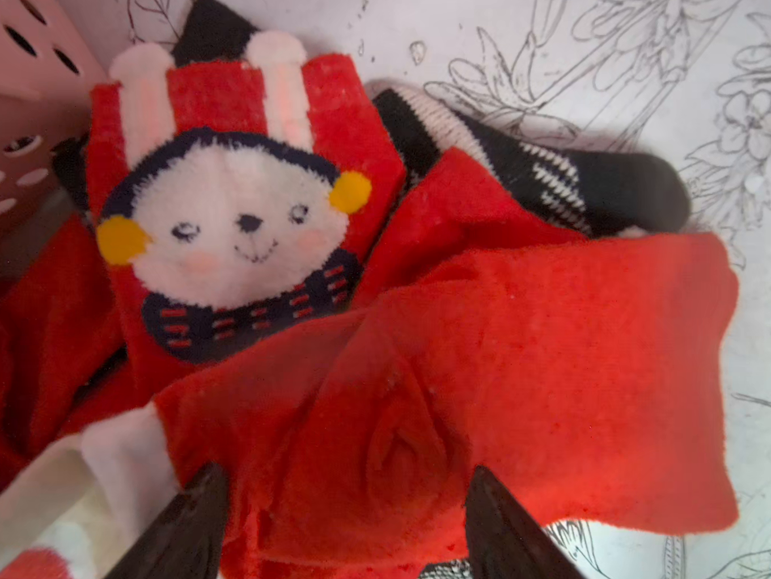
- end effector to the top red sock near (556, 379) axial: 13 millimeters.
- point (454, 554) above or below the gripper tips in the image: Below.
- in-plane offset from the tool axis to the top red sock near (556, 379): 54 millimeters right, 21 millimeters up.
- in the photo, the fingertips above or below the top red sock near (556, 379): Below.
